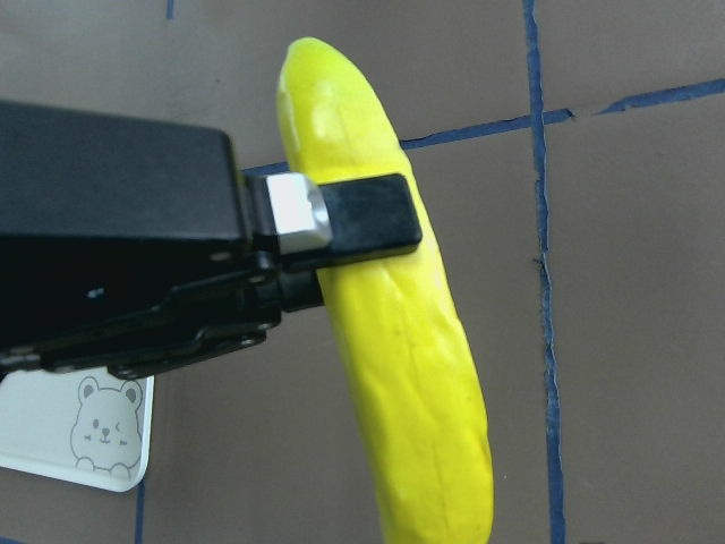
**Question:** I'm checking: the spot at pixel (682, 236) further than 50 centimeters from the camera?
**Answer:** no

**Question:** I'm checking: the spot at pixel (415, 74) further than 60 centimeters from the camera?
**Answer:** no

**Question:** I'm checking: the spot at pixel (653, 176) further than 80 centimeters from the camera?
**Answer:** no

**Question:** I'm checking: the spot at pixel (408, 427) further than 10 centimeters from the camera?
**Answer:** yes

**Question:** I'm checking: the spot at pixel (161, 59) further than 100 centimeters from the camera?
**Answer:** no

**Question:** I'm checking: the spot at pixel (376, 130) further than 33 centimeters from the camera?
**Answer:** no

